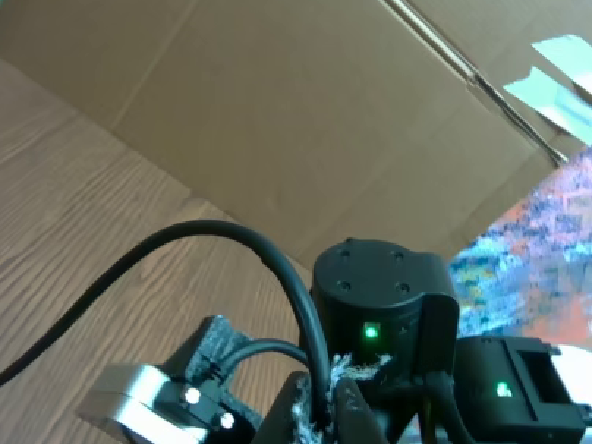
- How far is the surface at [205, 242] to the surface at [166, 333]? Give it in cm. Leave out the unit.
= 20.5
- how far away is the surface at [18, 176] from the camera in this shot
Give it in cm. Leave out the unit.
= 59.6
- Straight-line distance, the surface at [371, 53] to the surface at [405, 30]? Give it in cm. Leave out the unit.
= 5.8
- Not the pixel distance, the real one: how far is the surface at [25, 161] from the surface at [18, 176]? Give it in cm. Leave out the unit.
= 3.3
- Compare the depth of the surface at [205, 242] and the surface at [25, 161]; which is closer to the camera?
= surface at [25, 161]
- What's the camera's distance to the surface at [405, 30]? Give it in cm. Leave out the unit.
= 68.4
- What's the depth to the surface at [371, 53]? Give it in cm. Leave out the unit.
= 70.2
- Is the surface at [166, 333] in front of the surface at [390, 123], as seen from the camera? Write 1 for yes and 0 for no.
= 1
